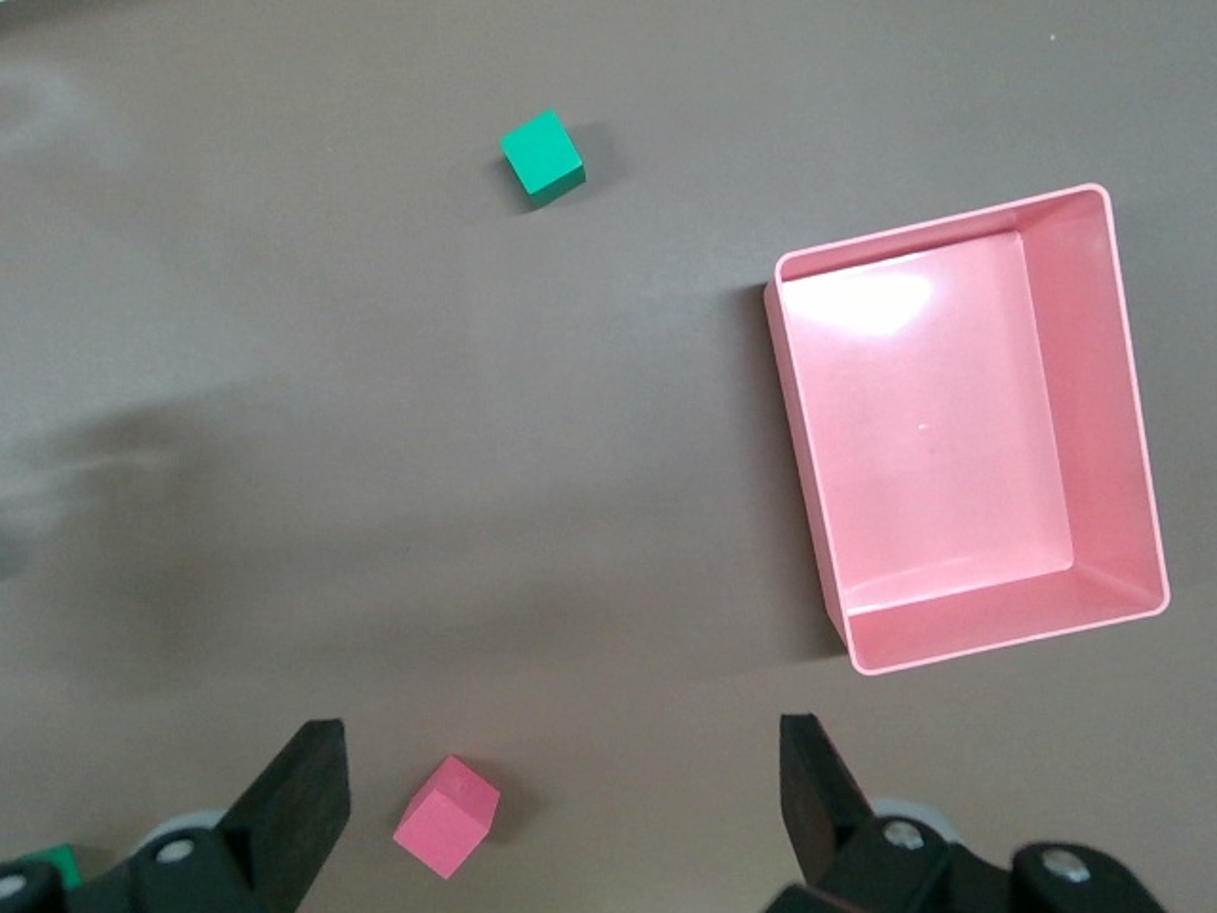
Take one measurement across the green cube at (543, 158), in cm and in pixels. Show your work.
Physical span ≈ 5.0 cm
Edge pixels: (516, 174), (572, 142)
Span in pixels = √((572 - 516)² + (174 - 142)²) = 64 px
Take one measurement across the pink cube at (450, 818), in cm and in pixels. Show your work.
Physical span ≈ 6.6 cm
Edge pixels: (419, 793), (479, 842)
Span in pixels = √((479 - 419)² + (842 - 793)²) = 77 px
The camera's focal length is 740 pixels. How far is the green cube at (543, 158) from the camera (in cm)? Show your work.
Distance = focal length × physical span / span in pixels = 740 × 5.0 / 64 = 57.8 cm
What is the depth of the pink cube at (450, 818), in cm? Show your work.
Distance = focal length × physical span / span in pixels = 740 × 6.6 / 77 = 63.4 cm
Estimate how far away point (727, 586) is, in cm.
65.0
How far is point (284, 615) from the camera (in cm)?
66.0
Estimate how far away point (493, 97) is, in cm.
60.7
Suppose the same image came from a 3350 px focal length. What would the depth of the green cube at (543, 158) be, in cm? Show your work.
Distance = focal length × physical span / span in pixels = 3350 × 5.0 / 64 = 261.7 cm
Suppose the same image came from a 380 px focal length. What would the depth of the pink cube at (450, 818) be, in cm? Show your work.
Distance = focal length × physical span / span in pixels = 380 × 6.6 / 77 = 32.6 cm
